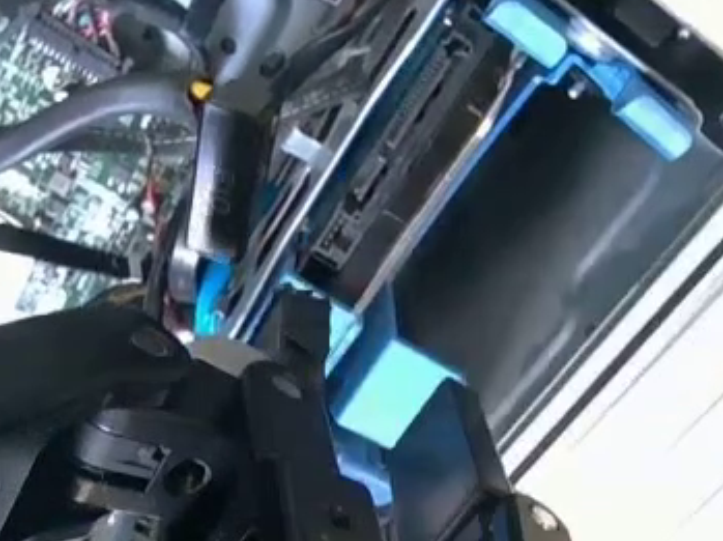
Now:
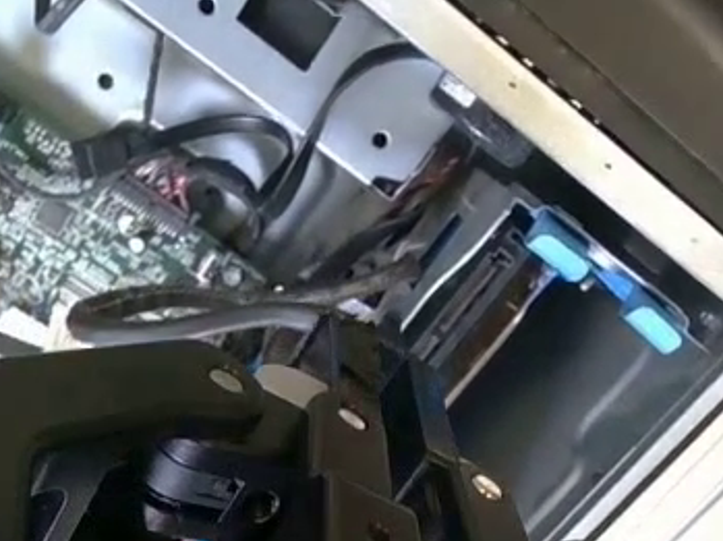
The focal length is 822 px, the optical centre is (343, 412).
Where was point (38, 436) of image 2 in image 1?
on the gripper
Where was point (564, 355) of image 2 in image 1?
[560, 193]
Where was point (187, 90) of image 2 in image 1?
out of view
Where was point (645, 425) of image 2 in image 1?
[650, 259]
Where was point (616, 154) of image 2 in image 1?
out of view
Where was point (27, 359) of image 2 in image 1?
on the gripper
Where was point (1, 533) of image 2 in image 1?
on the gripper
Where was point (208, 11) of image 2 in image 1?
out of view
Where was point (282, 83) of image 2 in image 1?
out of view
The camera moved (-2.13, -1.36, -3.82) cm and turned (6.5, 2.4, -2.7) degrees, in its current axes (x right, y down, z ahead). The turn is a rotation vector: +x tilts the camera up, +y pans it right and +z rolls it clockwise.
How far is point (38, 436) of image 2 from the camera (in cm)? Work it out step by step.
Match in image 1: it moves with the camera, so can't triangulate
Depth by eye ≈ 8.3 cm
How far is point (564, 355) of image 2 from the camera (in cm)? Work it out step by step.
Match in image 1: (560, 193)
Lens distortion: small
Without the rotation = (560, 193) rotated by (-6.5, -2.4, 2.7) degrees = (527, 301)
Shift in y = 301 - 355 = -54 px
Pixels from centre = 301 - 412 = -111 px
Depth = (focal length · move down - pixels from centre · move ahead) / shift = (822 · (-1.36) - (-111) · (-3.82)) / (-54) = (-1117.92 - 424.02) / (-54) = -1541.94 / (-54) = 28.6 cm
